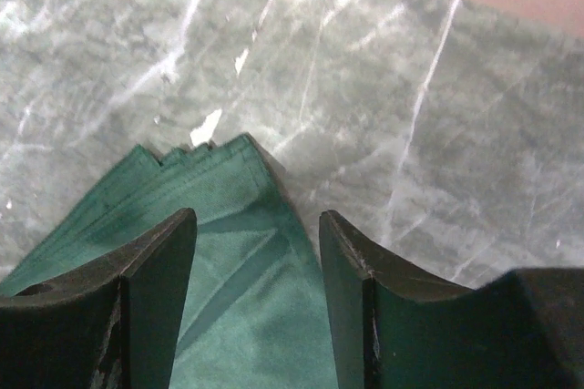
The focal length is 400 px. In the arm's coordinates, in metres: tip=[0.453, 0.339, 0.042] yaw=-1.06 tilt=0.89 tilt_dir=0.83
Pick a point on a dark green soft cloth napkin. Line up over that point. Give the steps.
Dark green soft cloth napkin: at (255, 341)
Where the gripper would land: (280, 209)
Offset right in the image ≈ -0.013 m
Offset up in the image ≈ -0.063 m
Image right, in the arm's axes = (cos(yaw), sin(yaw)) = (cos(-1.06), sin(-1.06)) = (0.489, -0.872)
Image up, in the arm's axes = (-sin(yaw), cos(yaw)) = (0.872, 0.489)
Move = offset right × image right + offset up × image up = -0.013 × (0.489, -0.872) + (-0.063) × (0.872, 0.489) = (-0.061, -0.019) m
Goal = tip + move = (0.453, 0.339) + (-0.061, -0.019) = (0.392, 0.320) m
Length of the move = √((-0.061)² + (-0.019)²) = 0.064 m
Lined up already (within 0.02 m)? 0.064 ≥ 0.02, so no
